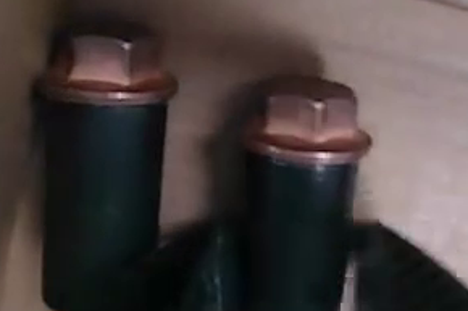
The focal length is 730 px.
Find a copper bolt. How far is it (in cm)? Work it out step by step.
Position in the image: (108, 66)
Edge pixels: (50, 64), (160, 64)
Size in pixels = 160 - 50 = 110 px
Physical size ≈ 1.6 cm
Depth = focal length × physical size / size in pixels = 730 × 1.6 / 110 = 10.6 cm
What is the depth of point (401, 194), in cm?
12.4
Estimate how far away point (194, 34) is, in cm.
11.6
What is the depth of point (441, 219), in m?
0.12
